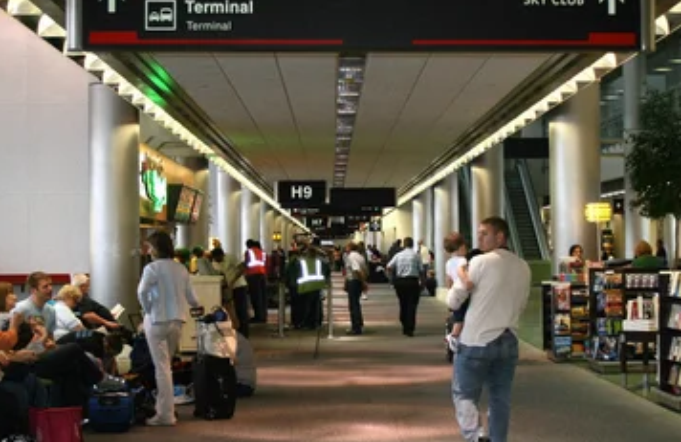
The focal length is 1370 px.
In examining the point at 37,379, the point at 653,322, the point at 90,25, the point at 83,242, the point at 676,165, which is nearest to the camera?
the point at 90,25

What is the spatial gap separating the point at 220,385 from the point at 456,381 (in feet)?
11.4

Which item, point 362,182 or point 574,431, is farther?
point 362,182

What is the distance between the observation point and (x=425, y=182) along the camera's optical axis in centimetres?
3931

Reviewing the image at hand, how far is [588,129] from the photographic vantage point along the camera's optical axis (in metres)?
20.2

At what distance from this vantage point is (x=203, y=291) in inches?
707

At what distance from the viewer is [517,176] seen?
5832 cm

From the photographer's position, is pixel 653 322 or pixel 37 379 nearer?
pixel 37 379

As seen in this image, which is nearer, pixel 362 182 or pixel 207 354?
pixel 207 354

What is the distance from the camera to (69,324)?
12113mm

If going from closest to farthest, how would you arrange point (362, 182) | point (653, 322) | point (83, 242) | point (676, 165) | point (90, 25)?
point (90, 25) < point (653, 322) < point (83, 242) < point (676, 165) < point (362, 182)

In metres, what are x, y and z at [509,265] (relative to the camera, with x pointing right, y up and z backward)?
(1.12, -0.29, -9.03)

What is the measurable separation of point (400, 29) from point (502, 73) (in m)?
6.54

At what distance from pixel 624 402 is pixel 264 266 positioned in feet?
46.7

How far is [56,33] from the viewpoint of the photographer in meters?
11.7

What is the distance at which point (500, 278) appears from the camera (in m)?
8.97

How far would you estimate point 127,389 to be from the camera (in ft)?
38.6

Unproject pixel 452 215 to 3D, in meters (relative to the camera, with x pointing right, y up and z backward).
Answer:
(3.16, 0.16, -38.54)

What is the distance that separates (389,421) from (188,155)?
1844cm

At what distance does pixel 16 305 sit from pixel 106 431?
5.32 ft

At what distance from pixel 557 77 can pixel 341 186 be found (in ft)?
91.1

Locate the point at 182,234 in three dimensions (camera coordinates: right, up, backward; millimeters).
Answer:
(-3461, -293, -30205)

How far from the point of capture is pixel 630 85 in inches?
1652
